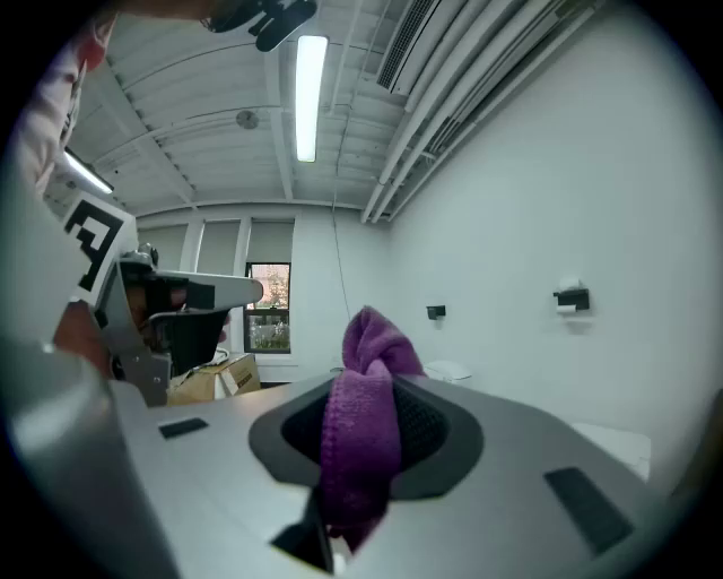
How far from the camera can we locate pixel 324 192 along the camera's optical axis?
7.907 ft

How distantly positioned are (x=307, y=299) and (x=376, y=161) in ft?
6.775

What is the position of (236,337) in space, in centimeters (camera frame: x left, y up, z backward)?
(181.8, -71.1, -199.7)

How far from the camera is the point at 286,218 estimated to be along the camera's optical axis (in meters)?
2.493

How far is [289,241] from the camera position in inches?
99.54

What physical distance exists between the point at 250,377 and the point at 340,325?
1.350 m

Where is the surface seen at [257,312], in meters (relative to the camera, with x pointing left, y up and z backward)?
(1.660, -0.393, -2.309)

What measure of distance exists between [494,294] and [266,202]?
10.393ft

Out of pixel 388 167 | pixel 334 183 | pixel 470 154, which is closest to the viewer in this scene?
pixel 470 154

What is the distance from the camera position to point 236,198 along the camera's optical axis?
6.686 ft

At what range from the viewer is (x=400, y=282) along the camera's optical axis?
2.411 meters

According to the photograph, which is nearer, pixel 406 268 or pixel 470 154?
pixel 470 154

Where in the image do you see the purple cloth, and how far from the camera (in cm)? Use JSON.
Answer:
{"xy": [364, 437], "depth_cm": 6.4}

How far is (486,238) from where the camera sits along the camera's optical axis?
3.575 ft

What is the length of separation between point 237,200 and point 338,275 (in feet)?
6.372

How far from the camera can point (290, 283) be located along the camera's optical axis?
7.520ft

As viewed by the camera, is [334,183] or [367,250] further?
[367,250]

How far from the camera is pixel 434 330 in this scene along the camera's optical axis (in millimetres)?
1665
